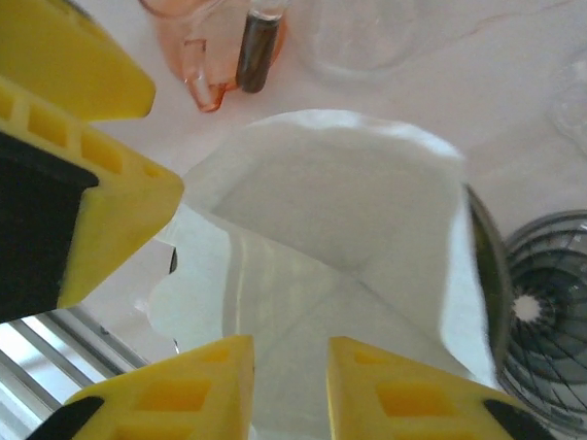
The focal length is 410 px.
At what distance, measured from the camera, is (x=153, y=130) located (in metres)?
0.335

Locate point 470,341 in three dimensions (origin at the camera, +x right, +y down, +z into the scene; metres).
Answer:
(0.048, 0.033, 0.112)

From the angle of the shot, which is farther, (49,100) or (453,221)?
(49,100)

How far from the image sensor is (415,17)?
310 mm

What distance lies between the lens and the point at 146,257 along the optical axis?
0.320 meters

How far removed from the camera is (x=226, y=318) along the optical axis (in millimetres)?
135

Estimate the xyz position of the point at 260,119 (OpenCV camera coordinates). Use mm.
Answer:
(-27, -81, 321)

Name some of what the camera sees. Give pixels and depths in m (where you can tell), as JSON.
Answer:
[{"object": "pink cup", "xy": [179, 9]}, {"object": "brown vial", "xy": [256, 51], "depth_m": 0.254}]

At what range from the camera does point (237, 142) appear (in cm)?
12.4

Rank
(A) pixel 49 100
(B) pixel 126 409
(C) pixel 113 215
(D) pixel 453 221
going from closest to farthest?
(B) pixel 126 409
(C) pixel 113 215
(D) pixel 453 221
(A) pixel 49 100

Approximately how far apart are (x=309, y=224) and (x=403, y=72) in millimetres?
204

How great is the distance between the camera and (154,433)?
59 mm

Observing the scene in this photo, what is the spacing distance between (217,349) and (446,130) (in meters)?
0.265

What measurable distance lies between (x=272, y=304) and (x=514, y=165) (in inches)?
8.74

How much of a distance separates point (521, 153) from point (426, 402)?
266 mm

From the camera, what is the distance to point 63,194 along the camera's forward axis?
0.073 meters

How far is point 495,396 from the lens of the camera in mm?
66

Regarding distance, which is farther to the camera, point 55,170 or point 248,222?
point 248,222
